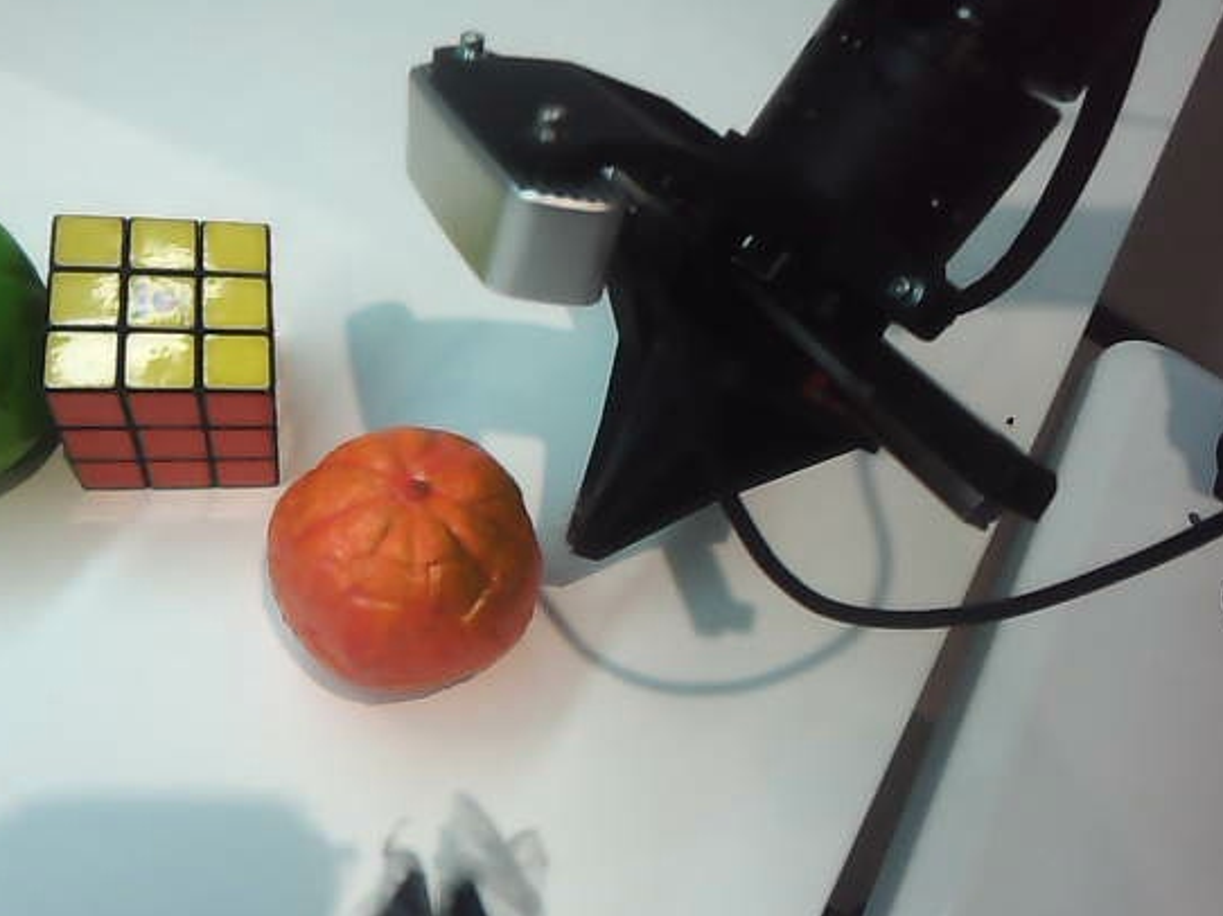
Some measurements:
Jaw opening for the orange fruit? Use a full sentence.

The estimated width of the orange fruit is 6.7 cm.

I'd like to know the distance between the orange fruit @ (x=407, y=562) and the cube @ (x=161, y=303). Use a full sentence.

The Euclidean distance from the orange fruit @ (x=407, y=562) to the cube @ (x=161, y=303) measures 10.0 cm.

